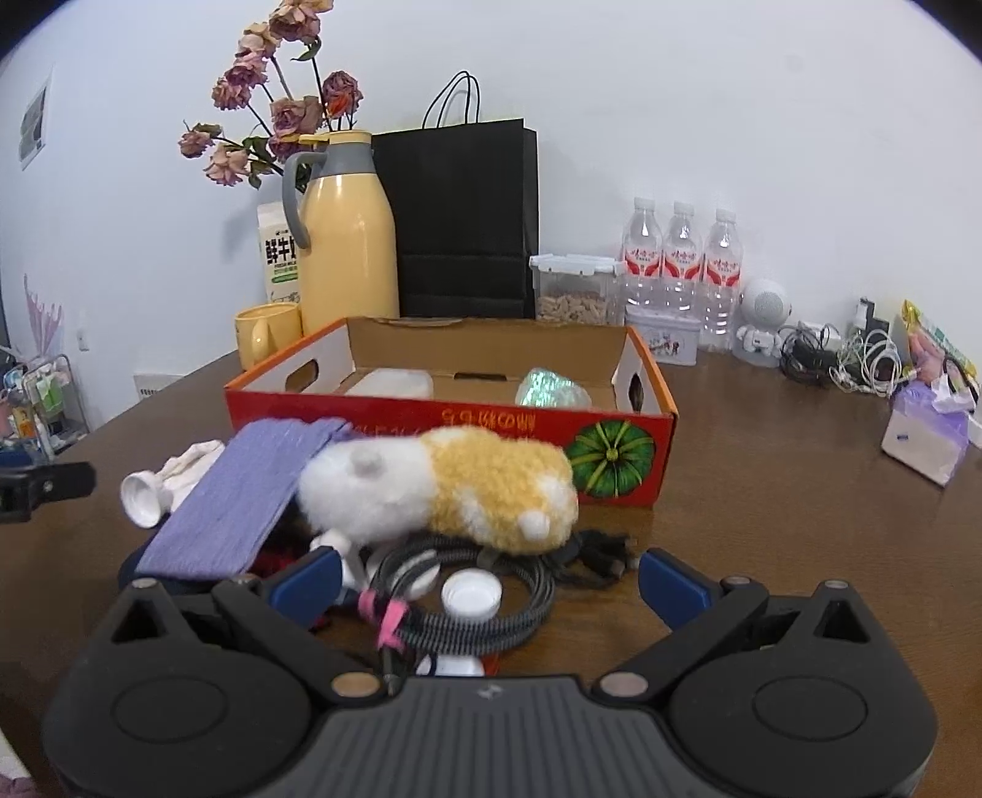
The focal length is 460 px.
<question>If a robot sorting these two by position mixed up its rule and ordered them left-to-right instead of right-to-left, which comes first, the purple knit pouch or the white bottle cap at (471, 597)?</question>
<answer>the purple knit pouch</answer>
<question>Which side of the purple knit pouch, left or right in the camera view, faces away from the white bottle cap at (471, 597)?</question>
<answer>left</answer>
